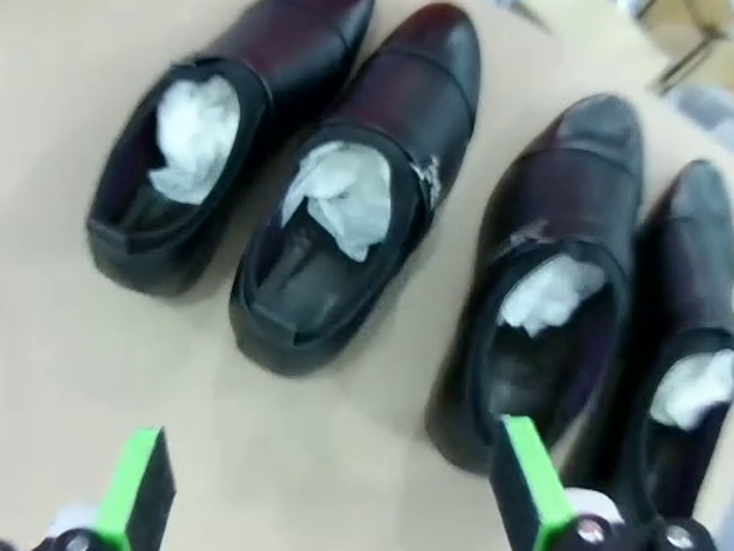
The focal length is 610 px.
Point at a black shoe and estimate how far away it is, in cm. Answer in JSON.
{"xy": [284, 59], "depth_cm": 33.0}
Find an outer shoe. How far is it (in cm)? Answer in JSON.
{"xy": [641, 473], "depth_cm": 26.7}
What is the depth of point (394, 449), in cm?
35.7
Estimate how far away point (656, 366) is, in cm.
28.6
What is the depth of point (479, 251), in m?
0.38
